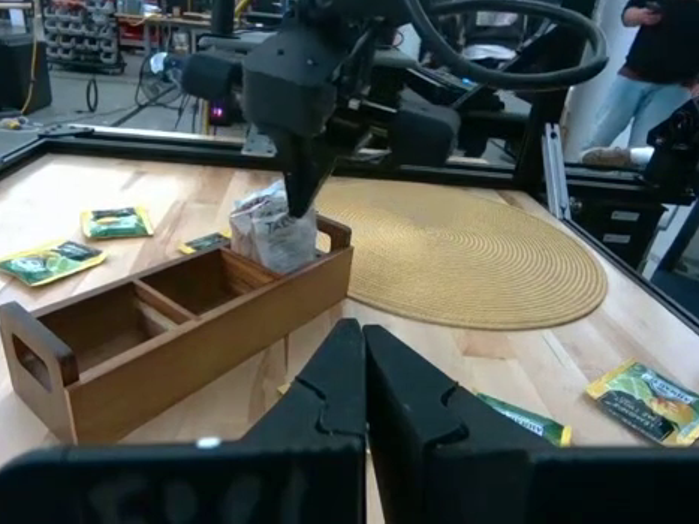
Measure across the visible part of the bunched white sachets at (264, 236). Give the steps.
True size: about 7.0 cm
Edges: (235, 251), (315, 211)
Size in pixels = sqrt((315 - 235)^2 + (251 - 211)^2) = 89 px
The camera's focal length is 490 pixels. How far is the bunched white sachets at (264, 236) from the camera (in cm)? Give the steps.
Distance from the camera = focal length * true size / size in pixels = 490 * 7.0 / 89 = 38.5 cm
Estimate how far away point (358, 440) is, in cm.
5.9
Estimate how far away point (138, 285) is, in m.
0.321
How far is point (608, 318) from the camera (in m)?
0.432
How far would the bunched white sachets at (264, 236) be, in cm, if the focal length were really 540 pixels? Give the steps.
Distance from the camera = focal length * true size / size in pixels = 540 * 7.0 / 89 = 42.5 cm
